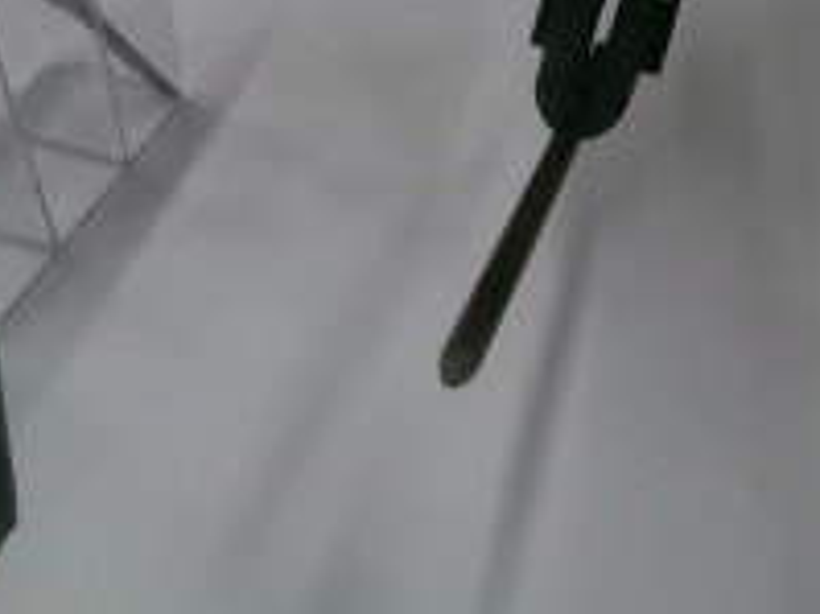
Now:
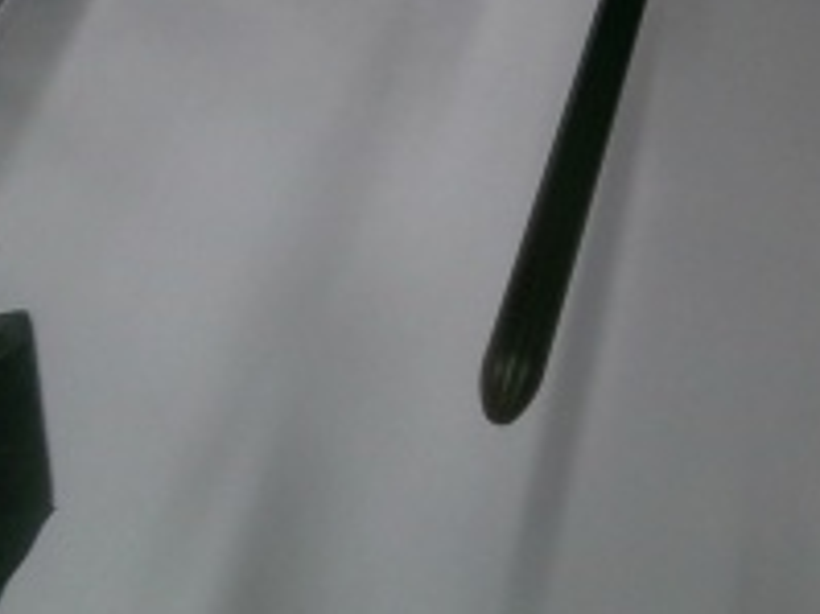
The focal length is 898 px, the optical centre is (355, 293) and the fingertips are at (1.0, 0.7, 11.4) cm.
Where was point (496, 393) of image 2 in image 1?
[451, 373]
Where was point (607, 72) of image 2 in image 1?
[537, 204]
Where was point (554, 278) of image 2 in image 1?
[500, 290]
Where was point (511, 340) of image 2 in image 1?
[467, 340]
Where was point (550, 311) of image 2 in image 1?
[492, 314]
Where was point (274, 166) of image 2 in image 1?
[302, 330]
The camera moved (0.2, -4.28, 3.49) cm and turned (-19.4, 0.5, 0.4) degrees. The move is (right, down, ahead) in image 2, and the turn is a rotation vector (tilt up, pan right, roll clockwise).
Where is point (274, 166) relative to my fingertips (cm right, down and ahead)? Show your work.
Match in image 1: (302, 330)
Lens distortion: small
Without the rotation = (302, 330) rotated by (19.4, -0.5, -0.4) degrees = (291, 18)
Disparity in y = 18 - 166 = -148 px
Pixels from centre = 18 - 293 = -275 px
Depth = (focal length · move down - pixels from centre · move ahead) / disparity = (898 · (-4.28) - (-275) · 3.49) / (-148) = (-3843.44 - (-959.75)) / (-148) = -2883.69 / (-148) = 19.5 cm
Right of the camera = (x - centre x) · depth / focal length = (274 - 355) · 19.5 / 898 = -1.8 cm
Down from the camera = (y - centre y) · depth / focal length = (166 - 293) · 19.5 / 898 = -2.8 cm
Offset = (right, down, depth) - fingertips = (-1.8, -2.8, 19.5) - (1.0, 0.7, 11.4) = (-2.8, -3.5, 8.1) cm
Between the fingers? no
